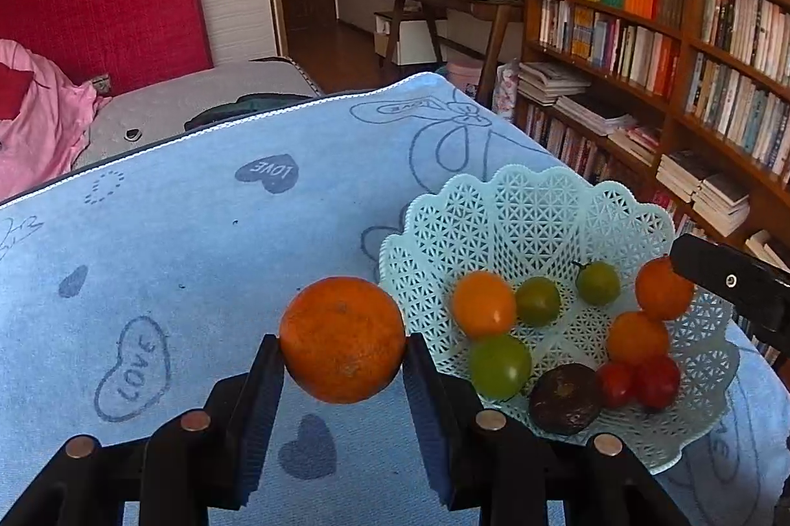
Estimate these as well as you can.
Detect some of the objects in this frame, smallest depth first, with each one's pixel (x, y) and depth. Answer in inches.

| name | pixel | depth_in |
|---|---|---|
| red tomato | [657, 379] | 5.7 |
| dark brown avocado | [566, 400] | 6.3 |
| red tomato | [615, 380] | 6.4 |
| green tomato | [500, 366] | 7.0 |
| green tomato | [538, 300] | 8.4 |
| green tomato | [597, 282] | 8.5 |
| light blue plastic basket | [519, 225] | 10.3 |

